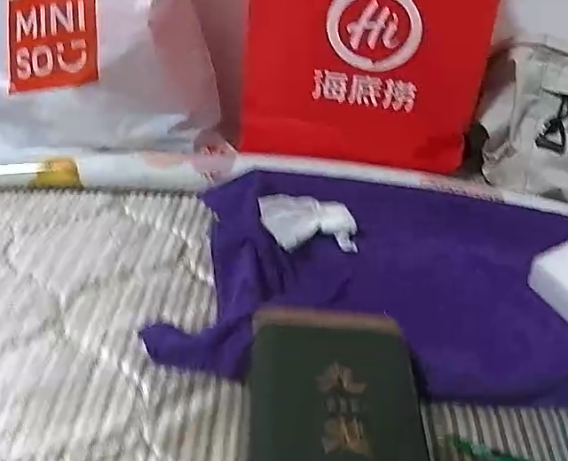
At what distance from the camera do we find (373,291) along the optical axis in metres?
0.387

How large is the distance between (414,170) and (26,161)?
37.8 centimetres

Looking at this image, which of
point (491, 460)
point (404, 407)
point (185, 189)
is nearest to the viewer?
point (404, 407)

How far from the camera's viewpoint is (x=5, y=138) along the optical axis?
46.9 cm

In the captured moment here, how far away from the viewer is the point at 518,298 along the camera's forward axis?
0.407m

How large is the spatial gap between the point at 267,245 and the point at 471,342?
15.4 cm

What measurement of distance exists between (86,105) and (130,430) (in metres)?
0.289

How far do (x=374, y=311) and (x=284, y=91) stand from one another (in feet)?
0.822

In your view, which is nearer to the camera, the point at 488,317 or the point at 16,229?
the point at 488,317

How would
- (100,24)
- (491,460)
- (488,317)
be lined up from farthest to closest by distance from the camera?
(100,24), (488,317), (491,460)

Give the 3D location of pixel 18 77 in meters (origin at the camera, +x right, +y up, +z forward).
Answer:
(-0.229, 0.146, 0.428)

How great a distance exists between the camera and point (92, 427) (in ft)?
0.892

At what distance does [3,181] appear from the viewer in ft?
1.521

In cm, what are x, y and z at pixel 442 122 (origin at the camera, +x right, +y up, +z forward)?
(15.5, 11.3, 52.5)

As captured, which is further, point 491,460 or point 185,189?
point 185,189

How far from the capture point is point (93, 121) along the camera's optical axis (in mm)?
453

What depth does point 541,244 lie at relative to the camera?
1.524 feet

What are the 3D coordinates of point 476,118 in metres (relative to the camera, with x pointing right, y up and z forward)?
(0.199, 0.127, 0.550)

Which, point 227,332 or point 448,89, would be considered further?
point 448,89

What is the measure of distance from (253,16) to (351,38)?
0.298 feet

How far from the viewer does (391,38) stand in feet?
1.579

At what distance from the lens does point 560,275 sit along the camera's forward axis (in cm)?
39.2

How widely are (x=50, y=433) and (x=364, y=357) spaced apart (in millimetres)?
175
